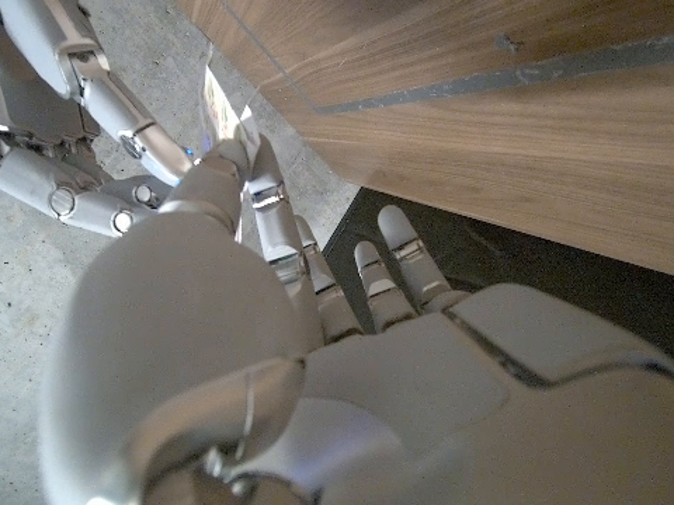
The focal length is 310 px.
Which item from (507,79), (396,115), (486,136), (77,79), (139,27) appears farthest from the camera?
(139,27)

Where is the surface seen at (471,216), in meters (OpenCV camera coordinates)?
(0.231, -0.057, 0.580)

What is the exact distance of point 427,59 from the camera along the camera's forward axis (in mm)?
328

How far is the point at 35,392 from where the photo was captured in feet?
2.310

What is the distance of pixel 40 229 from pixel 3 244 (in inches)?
2.97

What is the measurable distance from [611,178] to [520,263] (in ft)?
0.687

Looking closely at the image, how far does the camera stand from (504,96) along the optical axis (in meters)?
0.307

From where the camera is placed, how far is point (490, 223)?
0.573 metres

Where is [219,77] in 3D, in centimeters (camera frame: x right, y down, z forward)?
(-27.9, -37.7, 71.9)

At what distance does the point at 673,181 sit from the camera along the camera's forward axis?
0.278 meters

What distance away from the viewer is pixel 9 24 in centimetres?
14.3

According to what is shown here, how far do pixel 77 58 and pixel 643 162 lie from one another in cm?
39.5

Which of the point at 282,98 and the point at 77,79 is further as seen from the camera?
the point at 282,98

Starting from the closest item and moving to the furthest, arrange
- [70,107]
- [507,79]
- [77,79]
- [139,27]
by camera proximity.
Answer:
1. [77,79]
2. [70,107]
3. [507,79]
4. [139,27]

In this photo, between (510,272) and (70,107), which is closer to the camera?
(70,107)

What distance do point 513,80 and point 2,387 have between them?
1.122 metres

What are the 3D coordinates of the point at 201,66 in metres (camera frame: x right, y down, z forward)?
(-0.315, -0.392, 0.699)

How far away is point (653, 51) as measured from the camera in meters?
0.212

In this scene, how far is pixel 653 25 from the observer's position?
0.202m

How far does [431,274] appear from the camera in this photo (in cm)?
15.3

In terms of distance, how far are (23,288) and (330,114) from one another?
2.528 feet

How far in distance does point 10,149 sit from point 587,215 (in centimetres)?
50.2

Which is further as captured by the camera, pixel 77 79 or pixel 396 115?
pixel 396 115
